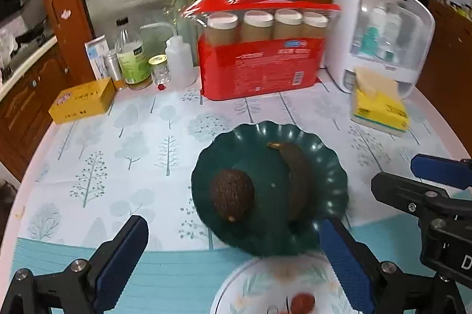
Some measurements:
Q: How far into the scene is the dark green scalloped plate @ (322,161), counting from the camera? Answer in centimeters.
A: 36.4 centimeters
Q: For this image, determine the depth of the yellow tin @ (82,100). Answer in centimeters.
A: 47.2 centimeters
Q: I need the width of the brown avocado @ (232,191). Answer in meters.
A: 0.057 meters
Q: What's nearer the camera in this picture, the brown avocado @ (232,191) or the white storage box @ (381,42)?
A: the brown avocado
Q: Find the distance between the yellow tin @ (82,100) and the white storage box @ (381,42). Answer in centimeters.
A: 75.9 centimeters
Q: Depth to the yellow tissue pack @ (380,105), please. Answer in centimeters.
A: 40.0 centimeters
